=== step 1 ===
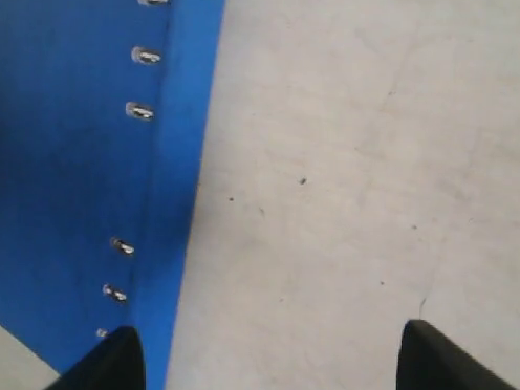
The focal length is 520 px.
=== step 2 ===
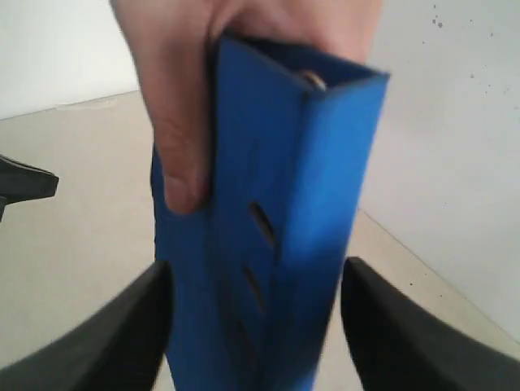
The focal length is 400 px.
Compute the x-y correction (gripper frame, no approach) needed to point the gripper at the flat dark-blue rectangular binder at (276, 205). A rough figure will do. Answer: Right 0 centimetres / up 4 centimetres
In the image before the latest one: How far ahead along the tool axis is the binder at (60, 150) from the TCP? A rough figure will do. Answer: 11 centimetres
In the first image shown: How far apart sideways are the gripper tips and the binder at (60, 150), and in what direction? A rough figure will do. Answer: Left 9 centimetres
